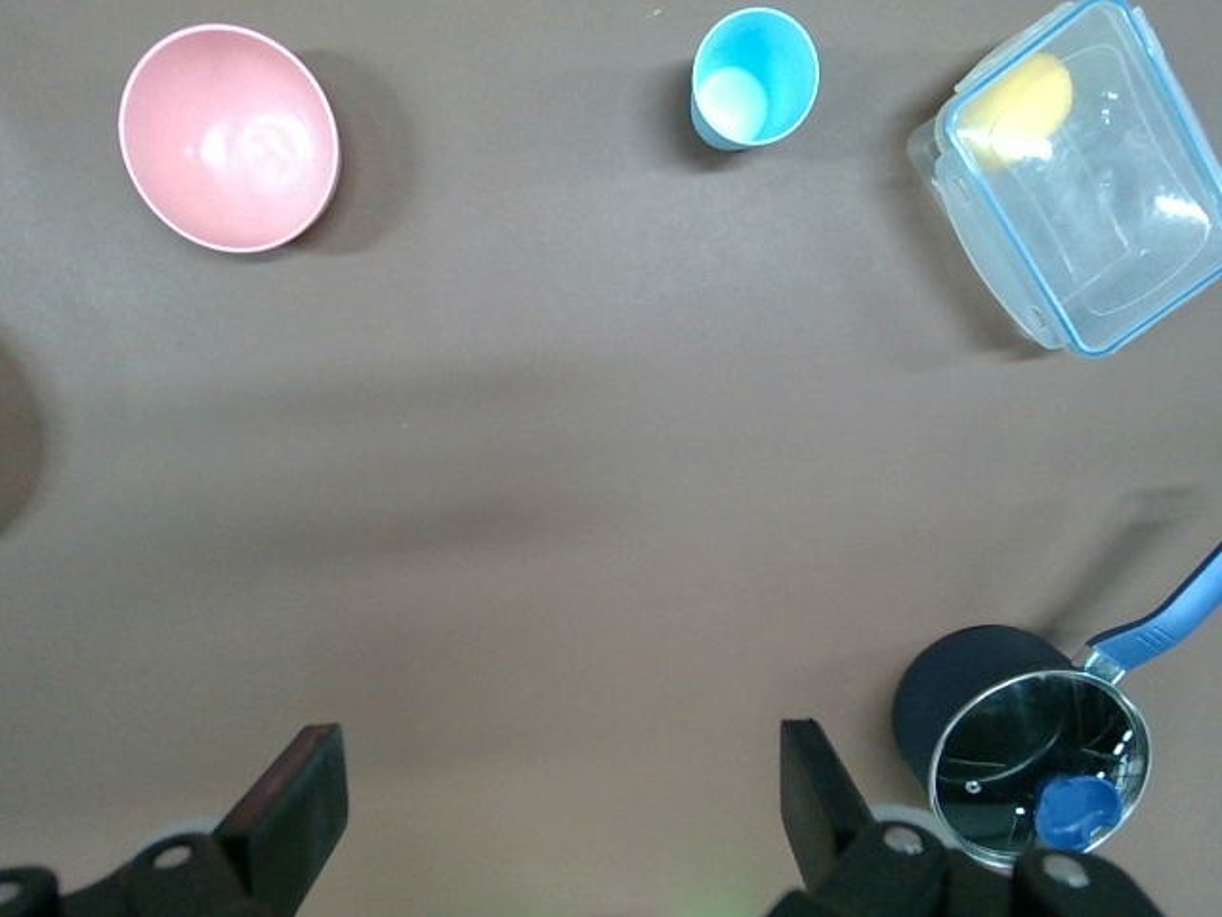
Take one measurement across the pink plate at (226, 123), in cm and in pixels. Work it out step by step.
True size ~ 13.9 cm
Opposite edges: (135, 184), (321, 91)
Apparent size = sqrt((321 - 135)**2 + (184 - 91)**2) = 208 px
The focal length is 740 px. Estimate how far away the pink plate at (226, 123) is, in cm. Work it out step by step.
Depth = focal length * true size / apparent size = 740 * 13.9 / 208 = 49.5 cm
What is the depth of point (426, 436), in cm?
57.4
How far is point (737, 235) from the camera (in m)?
0.547
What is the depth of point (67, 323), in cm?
54.7
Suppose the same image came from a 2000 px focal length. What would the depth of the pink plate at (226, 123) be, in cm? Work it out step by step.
Depth = focal length * true size / apparent size = 2000 * 13.9 / 208 = 133.7 cm
